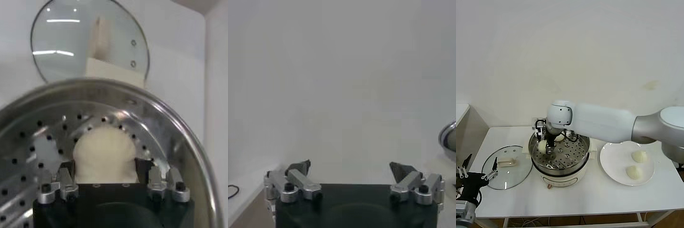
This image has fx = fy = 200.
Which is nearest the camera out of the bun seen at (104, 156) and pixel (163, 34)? bun seen at (104, 156)
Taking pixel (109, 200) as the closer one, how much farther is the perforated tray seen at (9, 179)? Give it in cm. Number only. 8
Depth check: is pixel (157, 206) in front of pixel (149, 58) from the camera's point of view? Yes
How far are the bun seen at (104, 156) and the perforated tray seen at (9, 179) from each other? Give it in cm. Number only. 12
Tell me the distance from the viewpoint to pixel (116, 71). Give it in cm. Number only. 26
